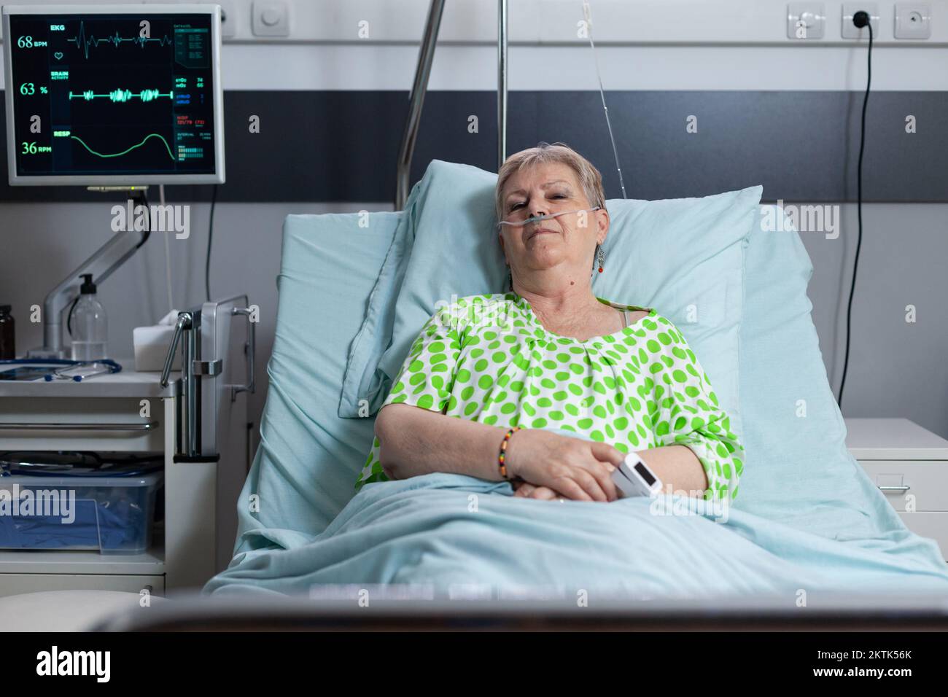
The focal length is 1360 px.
width of the elderly woman? -> about 1.9 ft
In this image, is the hand sanitizer bottle @ <88, 324> narrower than 0.33 ft? True or false? -> true
Measure the hand sanitizer bottle @ <88, 324> for me, longest side. -> about 0.6 ft
